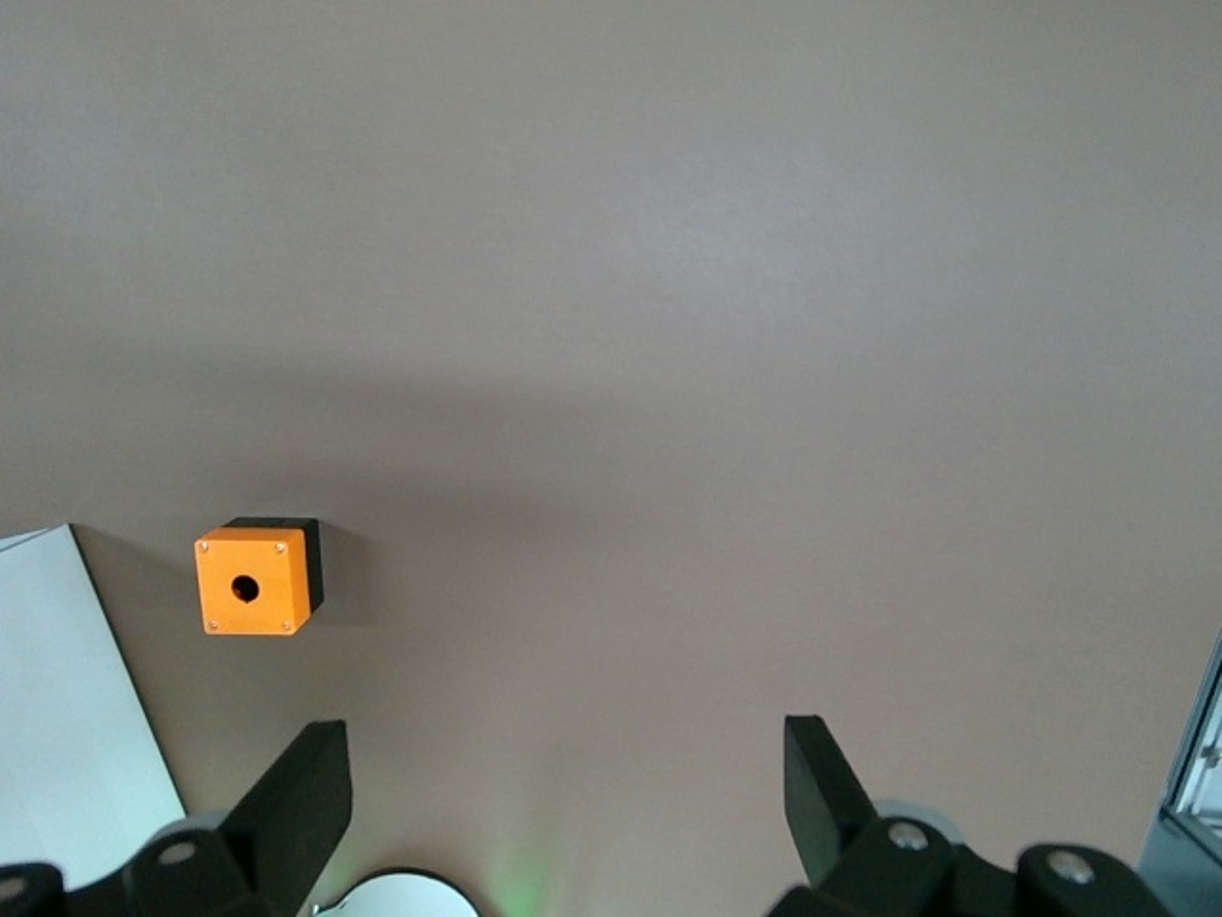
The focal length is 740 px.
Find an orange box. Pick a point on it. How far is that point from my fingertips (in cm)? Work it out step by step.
Where the fingertips would meet: pixel (567, 730), depth ≈ 16.4 cm
Orange box: pixel (256, 564), depth ≈ 56.2 cm
Forward = object depth − fingertip depth = 56.2 − 16.4 = 39.8 cm
Right of the fingertips ≈ -26.3 cm
Down from the fingertips ≈ 1.9 cm
Straight-line distance = √(forward² + right² + down²) = √(39.8² + (-26.3)² + 1.9²) = 47.7 cm
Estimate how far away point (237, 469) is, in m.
0.608
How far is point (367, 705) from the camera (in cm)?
65.5
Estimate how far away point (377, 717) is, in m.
0.658
